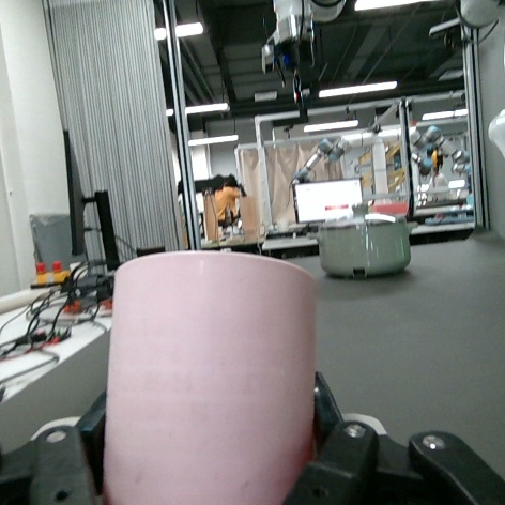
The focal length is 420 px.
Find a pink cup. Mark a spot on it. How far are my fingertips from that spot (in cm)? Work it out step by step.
Where the fingertips would meet: pixel (220, 409), depth ≈ 16.4 cm
Pink cup: pixel (211, 379), depth ≈ 10.6 cm
Ahead = object depth - fingertip depth = 10.6 - 16.4 = -5.8 cm
Right of the fingertips ≈ 0.1 cm
Down from the fingertips ≈ -3.0 cm
Straight-line distance = √(ahead² + right² + down²) = √((-5.8)² + 0.1² + (-3.0)²) = 6.5 cm
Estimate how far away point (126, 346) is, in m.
0.116
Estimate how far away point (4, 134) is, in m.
2.372
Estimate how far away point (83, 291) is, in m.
1.144
